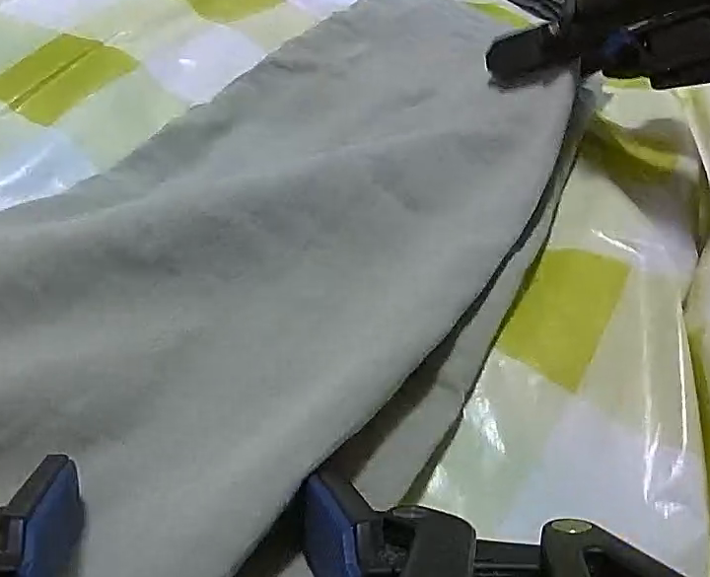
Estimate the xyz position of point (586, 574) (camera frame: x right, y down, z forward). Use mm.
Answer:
(31, 36, 87)

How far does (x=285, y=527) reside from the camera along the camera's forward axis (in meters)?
0.16

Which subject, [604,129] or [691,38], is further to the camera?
[604,129]

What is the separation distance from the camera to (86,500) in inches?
5.98

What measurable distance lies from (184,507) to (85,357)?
50mm

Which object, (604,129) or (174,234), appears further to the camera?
(604,129)

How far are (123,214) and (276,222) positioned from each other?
1.78 inches

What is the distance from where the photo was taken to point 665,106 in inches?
14.03

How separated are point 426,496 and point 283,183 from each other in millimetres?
104

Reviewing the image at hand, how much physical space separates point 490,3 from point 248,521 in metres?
0.40

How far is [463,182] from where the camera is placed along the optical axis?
0.24 meters

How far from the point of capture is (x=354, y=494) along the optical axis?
0.14 metres

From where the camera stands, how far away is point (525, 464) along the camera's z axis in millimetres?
188

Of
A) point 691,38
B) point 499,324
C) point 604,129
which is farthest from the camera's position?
point 604,129

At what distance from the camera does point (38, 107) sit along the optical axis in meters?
0.29

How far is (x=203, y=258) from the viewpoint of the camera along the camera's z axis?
205mm

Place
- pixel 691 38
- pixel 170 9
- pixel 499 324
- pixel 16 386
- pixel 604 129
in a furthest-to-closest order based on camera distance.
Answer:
pixel 170 9, pixel 604 129, pixel 691 38, pixel 499 324, pixel 16 386

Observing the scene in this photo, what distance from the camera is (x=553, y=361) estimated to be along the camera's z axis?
0.21 meters

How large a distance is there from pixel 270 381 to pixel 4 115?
189mm

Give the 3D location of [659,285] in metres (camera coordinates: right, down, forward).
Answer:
(0.104, -0.001, 0.234)

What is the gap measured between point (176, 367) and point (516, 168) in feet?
0.47

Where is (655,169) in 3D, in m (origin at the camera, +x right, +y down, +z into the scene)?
(0.130, -0.050, 0.295)

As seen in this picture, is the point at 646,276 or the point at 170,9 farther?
the point at 170,9
